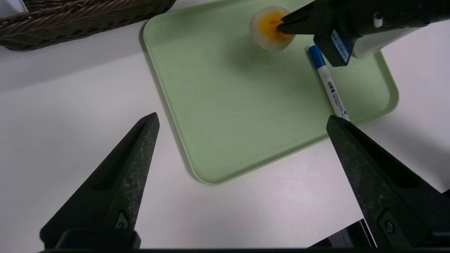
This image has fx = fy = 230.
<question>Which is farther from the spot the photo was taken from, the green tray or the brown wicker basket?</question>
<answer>The green tray is the farther one.</answer>
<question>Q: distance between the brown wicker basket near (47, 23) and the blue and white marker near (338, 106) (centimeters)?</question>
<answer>About 39.8 cm apart.</answer>
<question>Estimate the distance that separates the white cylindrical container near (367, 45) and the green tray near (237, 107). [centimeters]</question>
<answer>About 23.8 cm apart.</answer>
